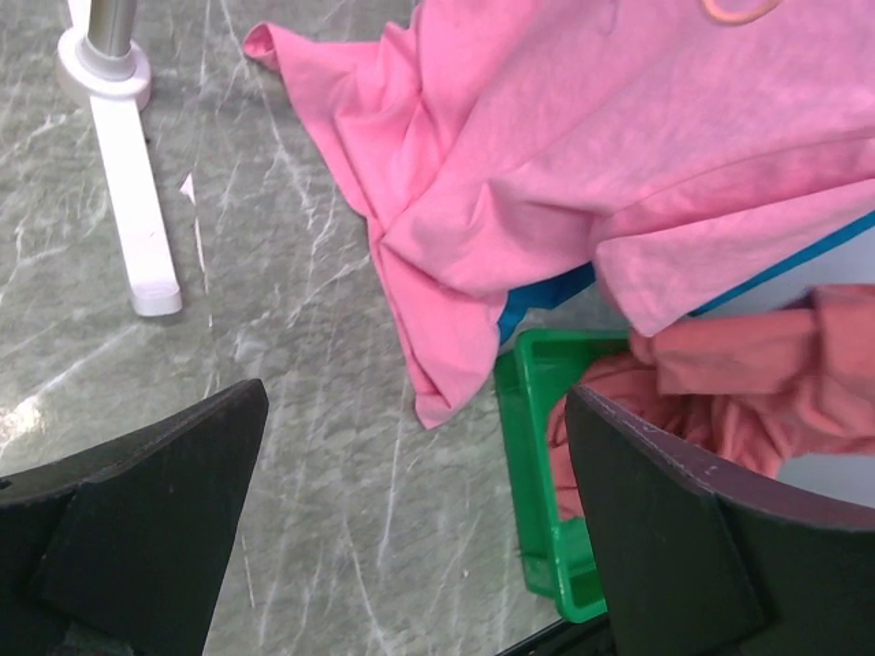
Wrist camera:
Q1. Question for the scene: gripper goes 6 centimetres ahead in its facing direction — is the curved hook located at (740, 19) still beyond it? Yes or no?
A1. yes

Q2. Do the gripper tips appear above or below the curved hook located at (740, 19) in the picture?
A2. below

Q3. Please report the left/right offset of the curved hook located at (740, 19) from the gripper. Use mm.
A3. right: 126 millimetres

